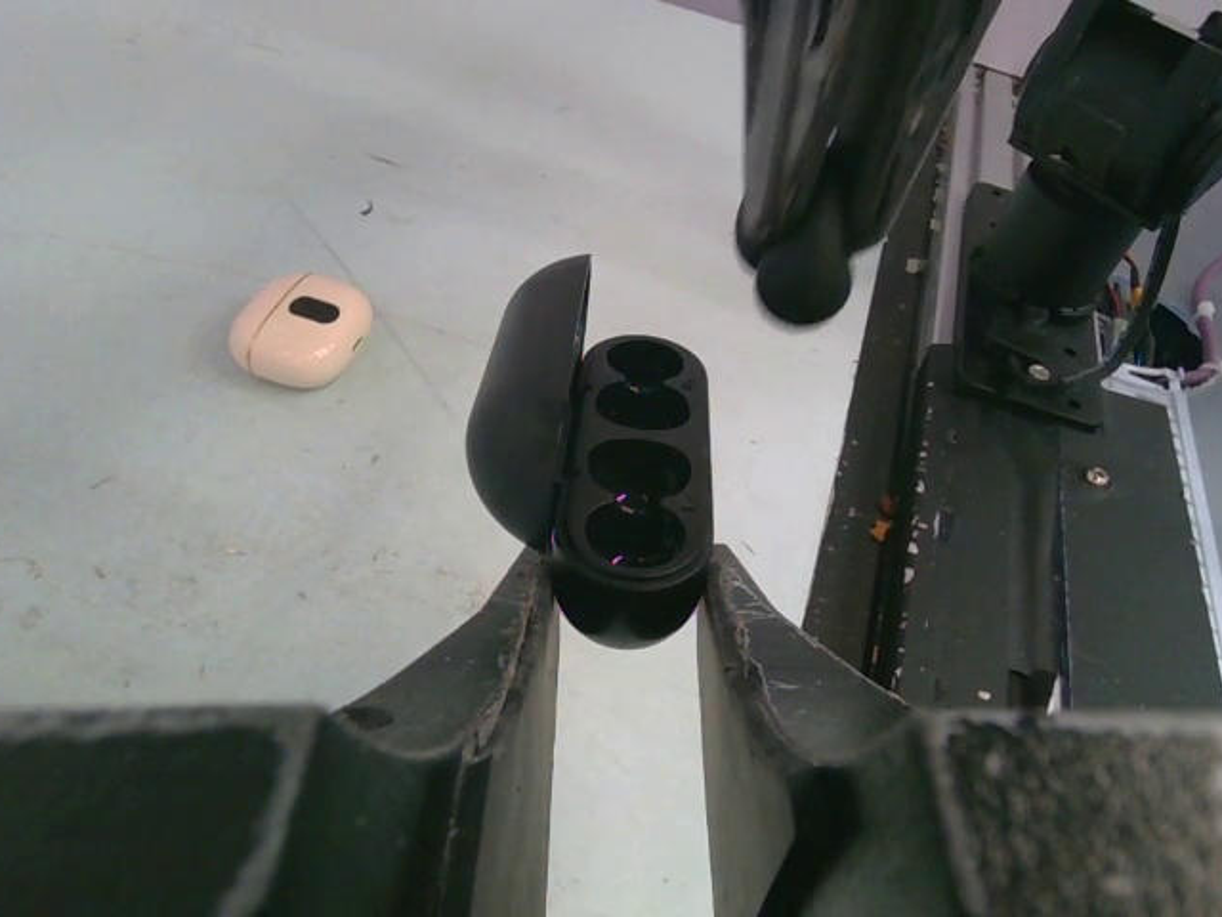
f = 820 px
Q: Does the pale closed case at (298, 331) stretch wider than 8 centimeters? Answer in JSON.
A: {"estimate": false}
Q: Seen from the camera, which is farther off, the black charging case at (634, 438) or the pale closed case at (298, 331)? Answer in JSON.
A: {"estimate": "pale closed case"}
